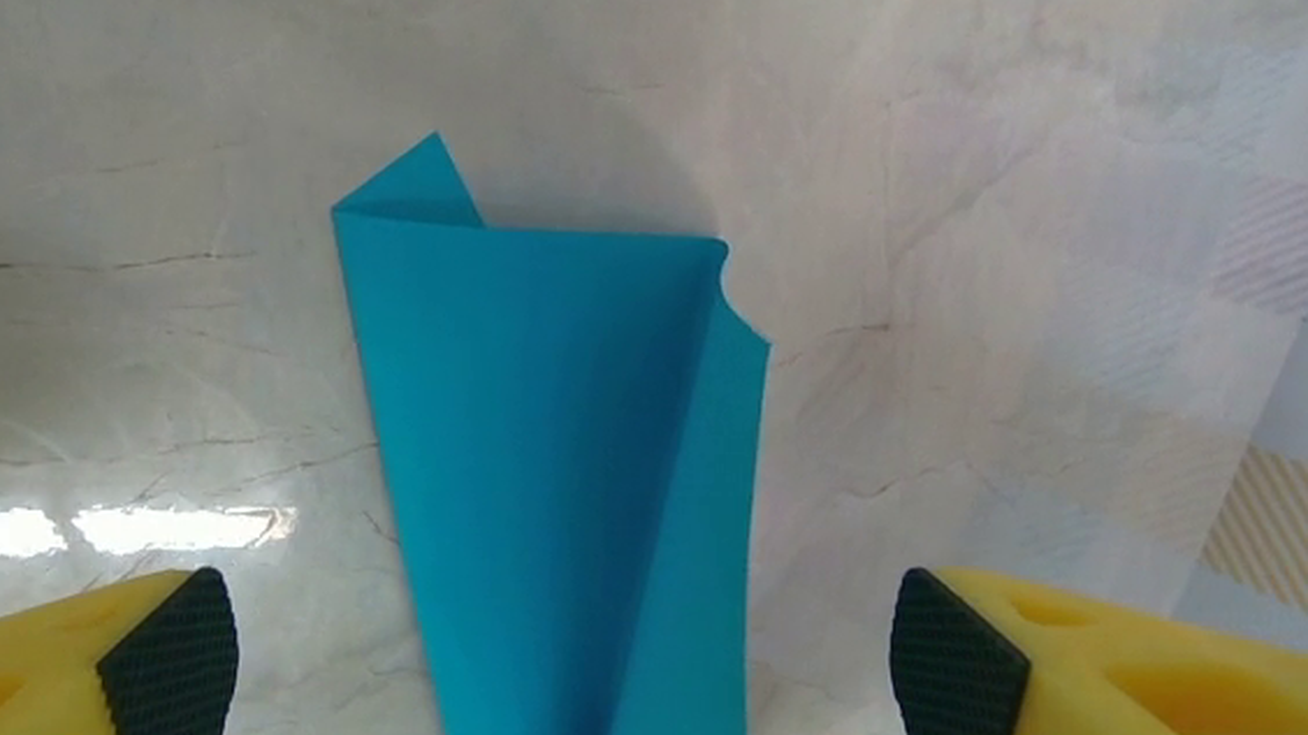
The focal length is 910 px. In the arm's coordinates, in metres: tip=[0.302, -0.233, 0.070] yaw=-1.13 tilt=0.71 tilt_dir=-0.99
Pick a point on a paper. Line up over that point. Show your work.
Paper: pixel (562, 383)
Where the gripper would land: (319, 421)
Error right in the image ≈ 0.043 m
Error up in the image ≈ -0.008 m (measured in the arm's xy plane; from this camera angle, the point appears above the landing spot)
Image right, in the arm's axes = (cos(yaw), sin(yaw)) = (cos(-1.13), sin(-1.13)) = (0.427, -0.904)
Image up, in the arm's axes = (-sin(yaw), cos(yaw)) = (0.904, 0.427)
Move = error right * image right + error up * image up = 0.043 * (0.427, -0.904) + (-0.008) * (0.904, 0.427) = (0.011, -0.042) m
New position = tip + move = (0.302, -0.233) + (0.011, -0.042) = (0.313, -0.275) m
Distance to move = sqrt(0.011^2 + (-0.042)^2) = 0.043 m
Lined up before moving (within 0.02 m)? 0.043 >= 0.02, so no
